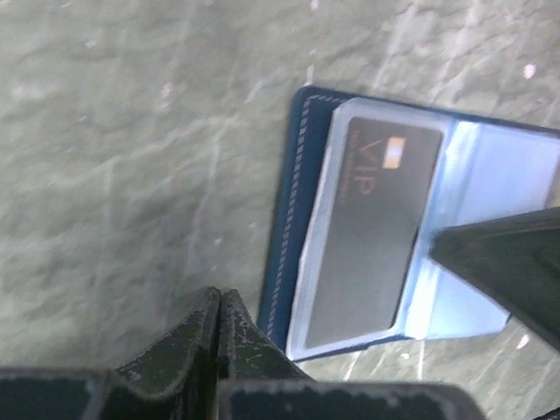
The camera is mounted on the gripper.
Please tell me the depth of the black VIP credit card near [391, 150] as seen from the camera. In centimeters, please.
15.6 cm.
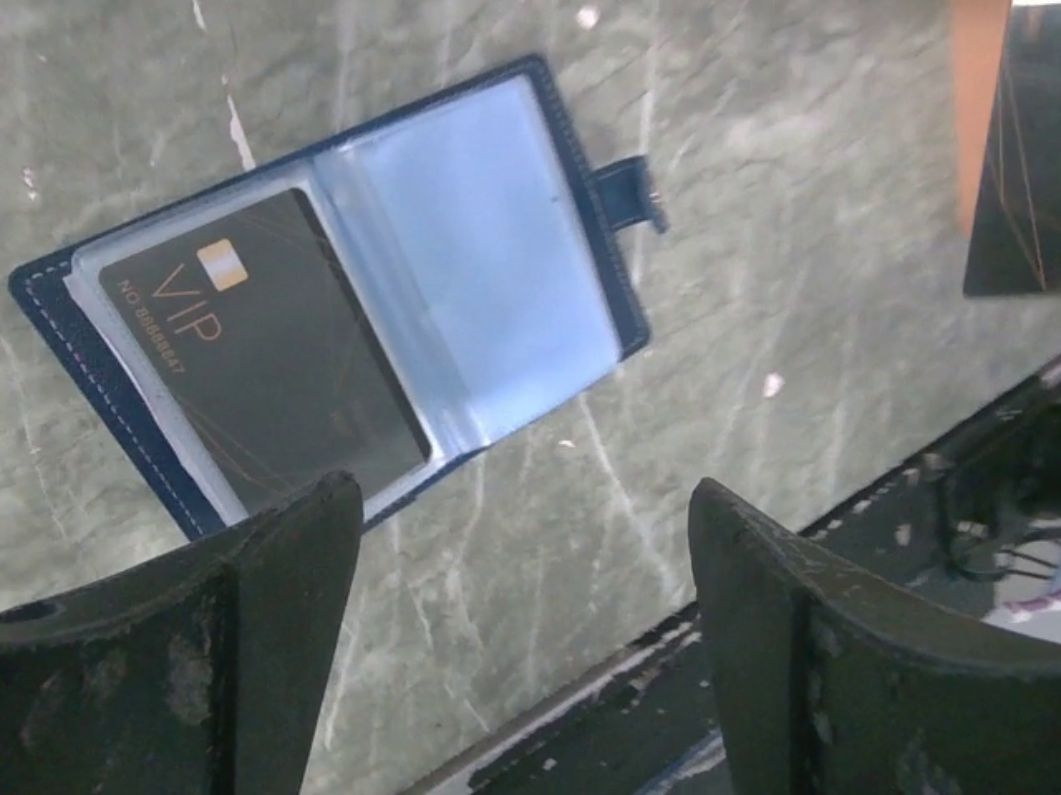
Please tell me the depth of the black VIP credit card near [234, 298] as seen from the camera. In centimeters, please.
18.0 cm.
